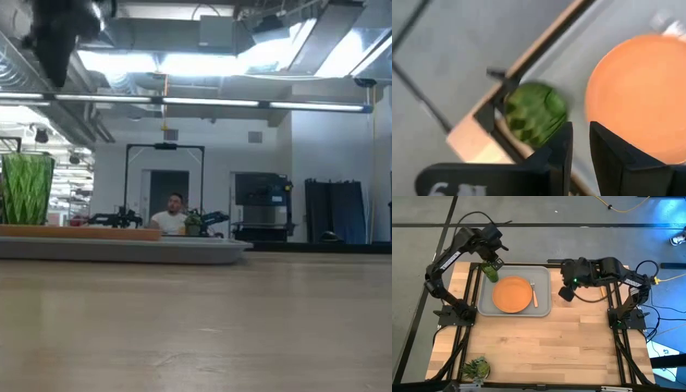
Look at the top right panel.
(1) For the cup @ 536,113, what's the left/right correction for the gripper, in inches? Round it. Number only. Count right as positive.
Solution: -3
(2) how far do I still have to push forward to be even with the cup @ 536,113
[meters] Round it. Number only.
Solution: 0.24
